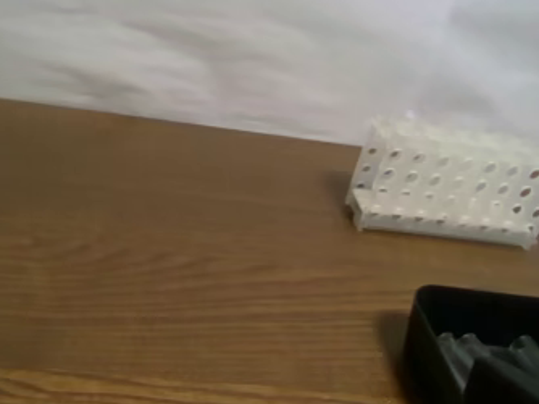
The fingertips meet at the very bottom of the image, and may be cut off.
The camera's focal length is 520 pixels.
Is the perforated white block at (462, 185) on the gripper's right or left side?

Right.

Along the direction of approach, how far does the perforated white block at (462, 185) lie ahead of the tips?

Approx. 36.2 cm.

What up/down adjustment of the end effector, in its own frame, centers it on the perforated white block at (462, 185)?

Down by 12.6 cm.

